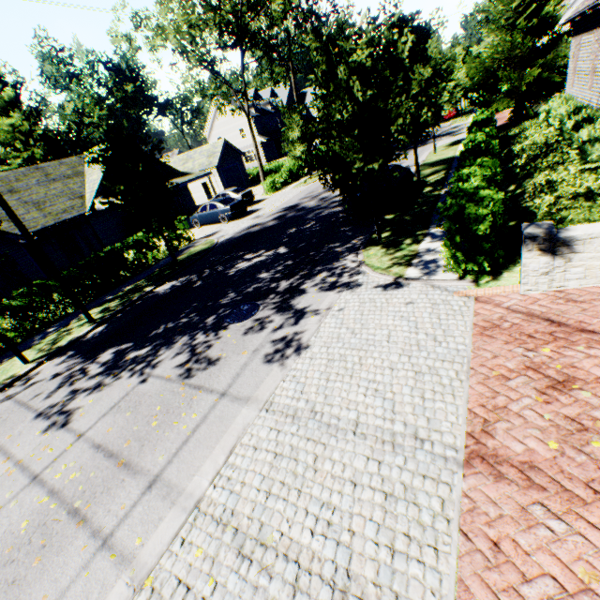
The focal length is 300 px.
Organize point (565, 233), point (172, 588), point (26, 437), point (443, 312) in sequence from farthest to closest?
point (26, 437) > point (443, 312) > point (565, 233) > point (172, 588)

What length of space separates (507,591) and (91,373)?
32.0 feet

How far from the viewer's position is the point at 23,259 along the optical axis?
62.5 ft

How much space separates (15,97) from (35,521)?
207 feet

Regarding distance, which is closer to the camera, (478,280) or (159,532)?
(159,532)

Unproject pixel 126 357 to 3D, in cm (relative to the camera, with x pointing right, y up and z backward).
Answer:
(-507, -168, -875)

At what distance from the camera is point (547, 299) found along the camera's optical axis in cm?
560

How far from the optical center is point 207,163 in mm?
34344

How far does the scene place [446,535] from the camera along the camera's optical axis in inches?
128

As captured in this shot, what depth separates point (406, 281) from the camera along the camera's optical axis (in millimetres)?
7758

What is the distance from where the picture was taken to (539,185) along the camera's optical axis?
30.1 ft

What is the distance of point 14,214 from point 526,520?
14.3 m

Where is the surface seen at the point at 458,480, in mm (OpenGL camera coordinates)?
(1939, -2202, -3660)

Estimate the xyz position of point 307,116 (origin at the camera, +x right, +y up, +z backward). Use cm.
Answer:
(130, 3385, -5541)

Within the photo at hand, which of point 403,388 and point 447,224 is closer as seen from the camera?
point 403,388

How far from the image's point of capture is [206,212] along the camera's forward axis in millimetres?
21688

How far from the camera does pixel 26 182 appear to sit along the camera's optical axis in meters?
22.8

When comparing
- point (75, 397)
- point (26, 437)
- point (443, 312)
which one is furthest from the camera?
point (75, 397)

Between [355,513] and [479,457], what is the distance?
1.71m

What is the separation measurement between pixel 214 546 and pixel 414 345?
4455mm

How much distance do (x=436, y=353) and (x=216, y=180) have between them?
34.9 meters

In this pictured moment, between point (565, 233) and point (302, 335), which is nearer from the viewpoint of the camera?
point (565, 233)

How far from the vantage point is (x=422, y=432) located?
429 cm
